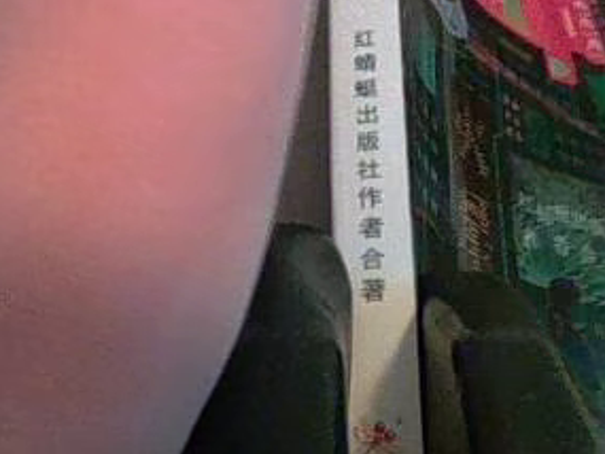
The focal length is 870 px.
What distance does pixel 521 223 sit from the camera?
0.128 m

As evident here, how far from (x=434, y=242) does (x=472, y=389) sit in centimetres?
3.4

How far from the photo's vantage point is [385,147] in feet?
0.336

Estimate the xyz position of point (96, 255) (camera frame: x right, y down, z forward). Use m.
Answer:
(-0.014, 0.002, 0.061)

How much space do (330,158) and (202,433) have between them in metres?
0.048

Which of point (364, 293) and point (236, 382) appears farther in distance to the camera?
point (364, 293)

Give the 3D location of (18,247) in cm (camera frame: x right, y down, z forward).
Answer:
(-2.0, 0.1, 6.2)

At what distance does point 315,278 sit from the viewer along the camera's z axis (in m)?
0.081

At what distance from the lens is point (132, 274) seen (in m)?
0.061

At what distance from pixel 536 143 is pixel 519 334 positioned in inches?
2.50

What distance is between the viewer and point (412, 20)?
11.0 cm

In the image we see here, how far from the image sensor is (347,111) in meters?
0.104

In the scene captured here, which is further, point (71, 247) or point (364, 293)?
point (364, 293)

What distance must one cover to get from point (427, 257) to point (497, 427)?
0.119 ft

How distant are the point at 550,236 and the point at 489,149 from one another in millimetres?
16

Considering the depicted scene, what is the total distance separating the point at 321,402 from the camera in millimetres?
63

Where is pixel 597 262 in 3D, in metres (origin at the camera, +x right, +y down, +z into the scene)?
(0.043, 0.005, 0.127)

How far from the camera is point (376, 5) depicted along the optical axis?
0.108 meters

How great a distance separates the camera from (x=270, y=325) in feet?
0.231
